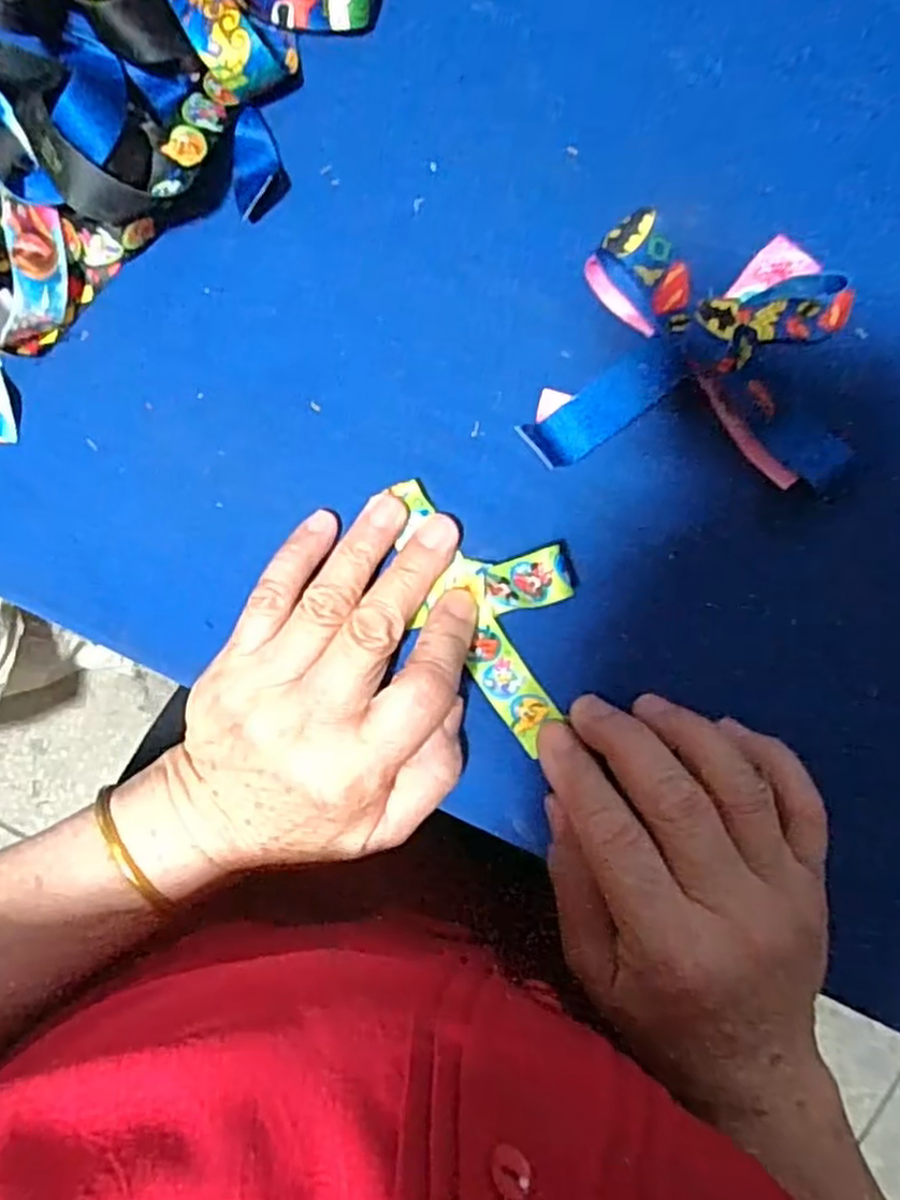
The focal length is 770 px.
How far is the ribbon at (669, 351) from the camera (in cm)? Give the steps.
Edge pixels: (522, 438), (839, 438)
True size ≈ 11.7 cm
Size in pixels = 839 - 522 = 317 px
Distance from the camera = focal length × true size / size in pixels = 770 × 11.7 / 317 = 28.4 cm
